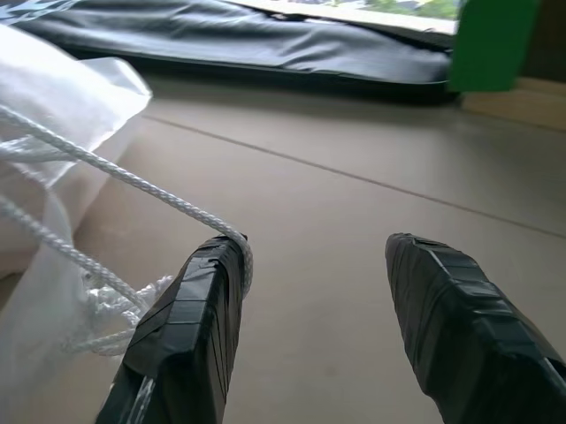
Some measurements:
depth of the spot at (418, 184)
Measure in centimetres.

24.2 cm

Does the camera see the spot at (266, 149) at a greater distance than the spot at (309, 65)?

no

Is the spot at (246, 250) farther from the camera than the spot at (396, 188), or is it the other way around?

the spot at (396, 188)

How far away from the viewer does the spot at (223, 252) sit in centimetres?

8.1 cm

How far is the spot at (296, 158) from me, looking through this camera in centimetres?

26.7 cm

Can you estimate how far the spot at (396, 188) is from the spot at (246, 250) in centimetres?

17.2 cm

What distance is there between the spot at (296, 158) and the spot at (266, 149) in centimetres?

2.7 cm

